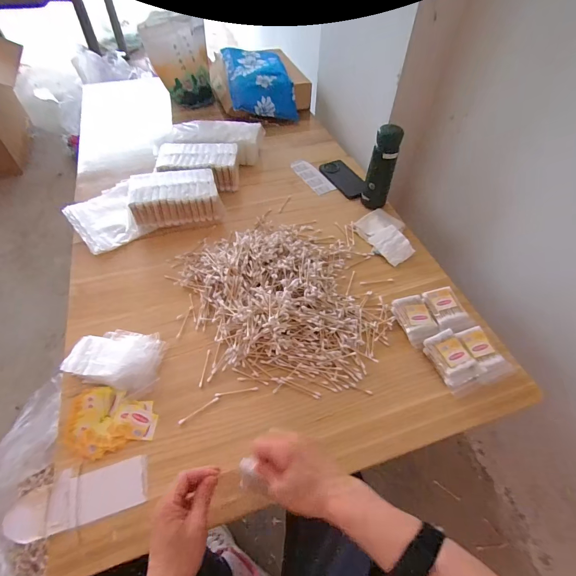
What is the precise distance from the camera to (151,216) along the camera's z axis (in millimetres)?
739

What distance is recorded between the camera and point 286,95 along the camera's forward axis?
1.040m

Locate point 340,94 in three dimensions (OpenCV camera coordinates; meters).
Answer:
(0.173, -0.635, 1.080)

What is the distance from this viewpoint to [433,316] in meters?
0.583

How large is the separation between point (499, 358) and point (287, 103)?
0.937m

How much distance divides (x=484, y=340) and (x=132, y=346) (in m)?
0.593

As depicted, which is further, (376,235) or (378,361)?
(376,235)

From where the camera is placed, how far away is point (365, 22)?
36.98 inches

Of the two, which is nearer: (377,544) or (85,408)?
(377,544)

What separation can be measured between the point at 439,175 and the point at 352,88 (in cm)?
46.5

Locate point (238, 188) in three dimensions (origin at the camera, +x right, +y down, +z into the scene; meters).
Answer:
(-0.128, -0.259, 0.854)

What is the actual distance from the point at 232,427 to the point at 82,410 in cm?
23.9

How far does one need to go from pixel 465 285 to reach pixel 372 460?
1.690 ft

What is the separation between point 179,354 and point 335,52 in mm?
1023

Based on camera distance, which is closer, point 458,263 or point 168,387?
point 168,387

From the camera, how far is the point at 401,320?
1.951 ft

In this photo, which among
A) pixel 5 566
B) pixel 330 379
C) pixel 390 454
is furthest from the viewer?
pixel 5 566

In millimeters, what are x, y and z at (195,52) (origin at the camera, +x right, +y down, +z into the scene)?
(-289, -739, 1034)

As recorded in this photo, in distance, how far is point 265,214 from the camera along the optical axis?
2.588 ft

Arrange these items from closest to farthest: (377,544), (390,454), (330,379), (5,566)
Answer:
(377,544)
(390,454)
(330,379)
(5,566)

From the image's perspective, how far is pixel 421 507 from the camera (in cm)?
88.2

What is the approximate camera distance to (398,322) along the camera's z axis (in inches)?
23.69

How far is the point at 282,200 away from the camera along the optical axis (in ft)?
2.729
